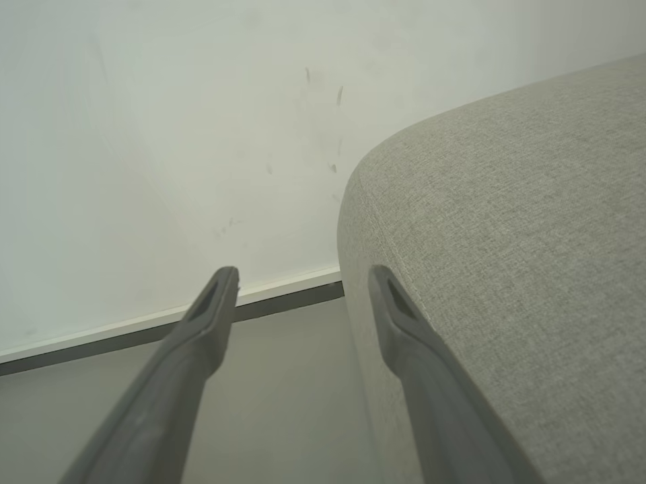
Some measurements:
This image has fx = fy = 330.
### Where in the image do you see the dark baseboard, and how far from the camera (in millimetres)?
(87, 349), 645 mm

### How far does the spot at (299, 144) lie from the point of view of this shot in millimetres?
Approx. 456 mm

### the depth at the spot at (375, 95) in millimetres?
Approx. 428 mm

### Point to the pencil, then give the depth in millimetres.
No pencil in view, so I can't say.

